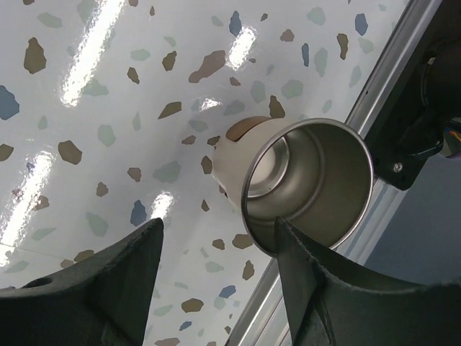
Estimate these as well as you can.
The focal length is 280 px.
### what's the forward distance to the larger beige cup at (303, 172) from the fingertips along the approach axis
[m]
0.058

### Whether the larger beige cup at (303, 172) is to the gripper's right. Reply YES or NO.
YES.

